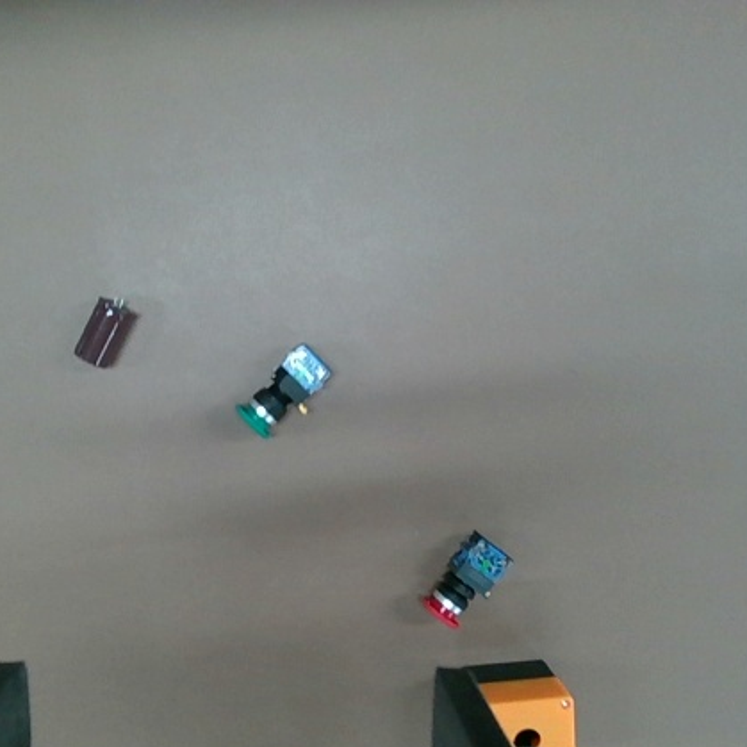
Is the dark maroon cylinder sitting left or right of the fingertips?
left
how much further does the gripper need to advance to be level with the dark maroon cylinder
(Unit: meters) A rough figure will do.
0.40
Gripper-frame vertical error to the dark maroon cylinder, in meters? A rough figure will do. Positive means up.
0.10
